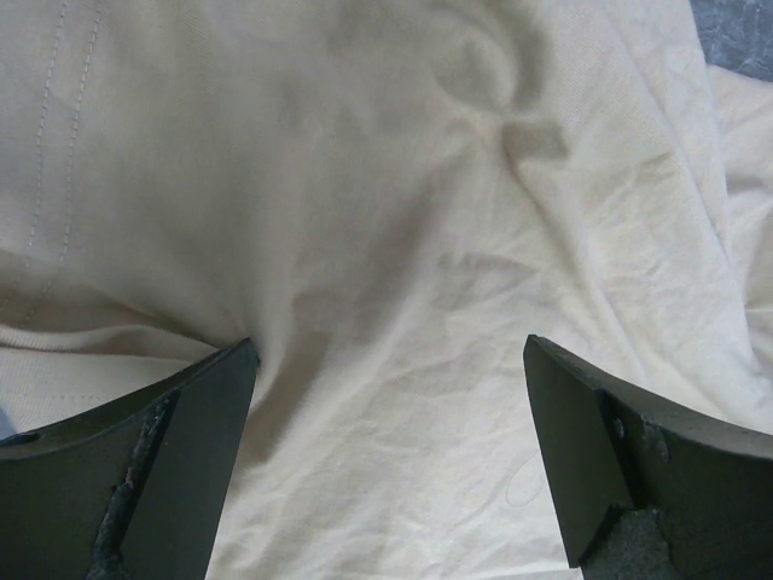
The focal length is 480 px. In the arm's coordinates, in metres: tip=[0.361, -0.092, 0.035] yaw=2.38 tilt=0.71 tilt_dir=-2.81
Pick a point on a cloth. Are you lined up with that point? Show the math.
Cloth: pixel (384, 190)
Spot straight below the gripper: (363, 327)
Error right in the image ≈ 0.008 m
Error up in the image ≈ 0.049 m
Image right, in the arm's axes = (cos(yaw), sin(yaw)) = (cos(2.38), sin(2.38)) = (-0.724, 0.690)
Image up, in the arm's axes = (-sin(yaw), cos(yaw)) = (-0.690, -0.724)
Move = error right × image right + error up × image up = 0.008 × (-0.724, 0.690) + 0.049 × (-0.690, -0.724) = (-0.040, -0.030) m
Goal = tip + move = (0.361, -0.092) + (-0.040, -0.030) = (0.321, -0.122) m
Length of the move = √((-0.040)² + (-0.030)²) = 0.050 m
Lined up (within 0.02 m)? 0.050 ≥ 0.02, so no
